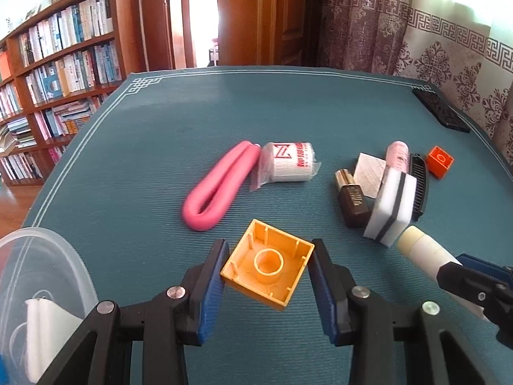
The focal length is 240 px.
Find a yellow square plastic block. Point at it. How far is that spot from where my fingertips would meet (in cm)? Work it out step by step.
Where the fingertips would meet: at (267, 247), depth: about 13.1 cm
Yellow square plastic block: at (266, 264), depth: about 10.4 cm
Ahead = object depth - fingertip depth = 10.4 - 13.1 = -2.7 cm
Right of the fingertips: about 0.0 cm
Down from the fingertips: about 0.1 cm
Distance = sqrt(ahead^2 + right^2 + down^2) = sqrt((-2.7)^2 + 0.0^2 + 0.1^2) = 2.7 cm
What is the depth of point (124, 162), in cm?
26.0
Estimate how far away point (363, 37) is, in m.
0.524
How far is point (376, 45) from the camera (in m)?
0.522
